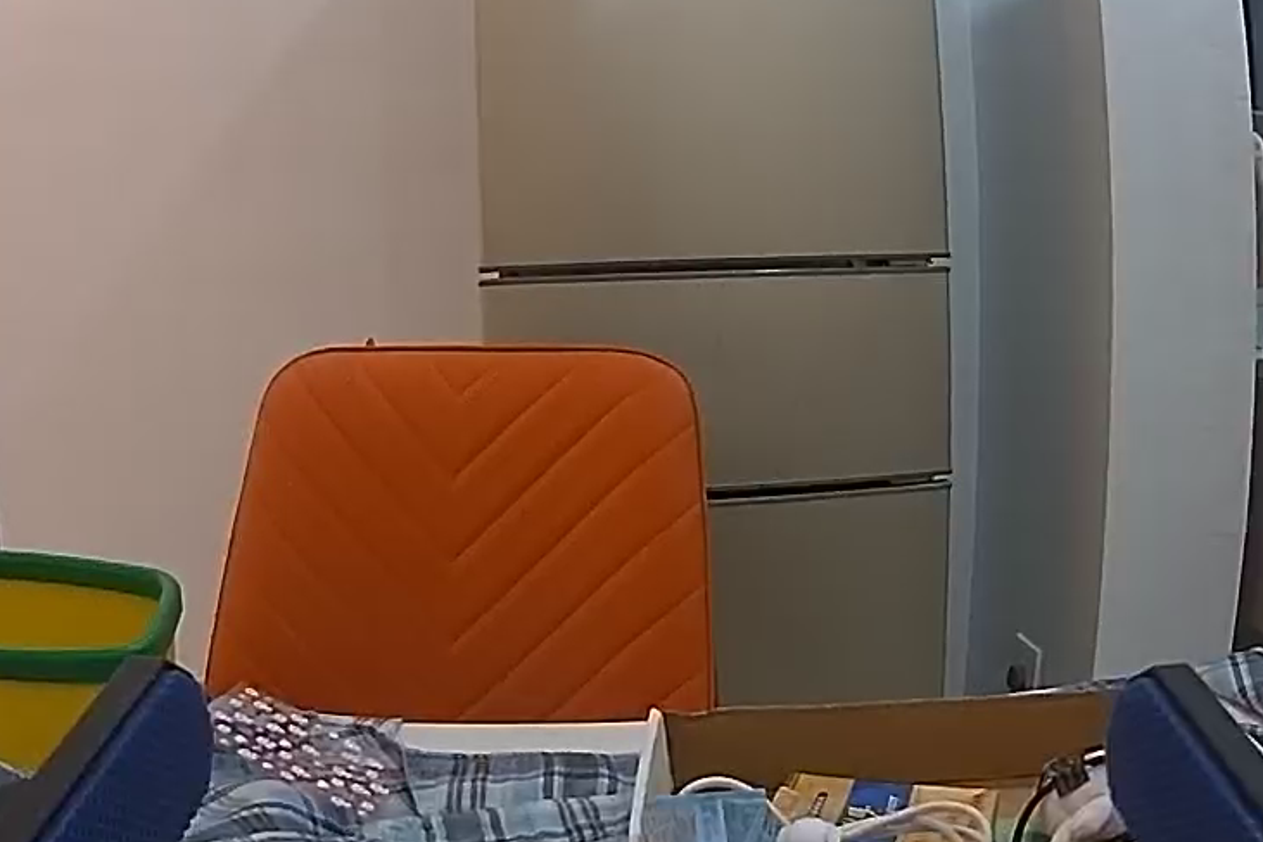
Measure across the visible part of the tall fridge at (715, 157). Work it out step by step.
Physical span ≈ 50.3 cm
Opposite edges: (480, 162), (943, 153)
Apparent span = √((943 - 480)² + (162 - 153)²) = 463 px
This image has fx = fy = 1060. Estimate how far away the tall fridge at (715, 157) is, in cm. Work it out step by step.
Depth = focal length · physical span / apparent span = 1060 · 50.3 / 463 = 115.2 cm
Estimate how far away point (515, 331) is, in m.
1.107
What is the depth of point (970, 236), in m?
1.666
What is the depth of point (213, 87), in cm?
154.2
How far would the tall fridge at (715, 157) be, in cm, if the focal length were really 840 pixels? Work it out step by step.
Depth = focal length · physical span / apparent span = 840 · 50.3 / 463 = 91.3 cm
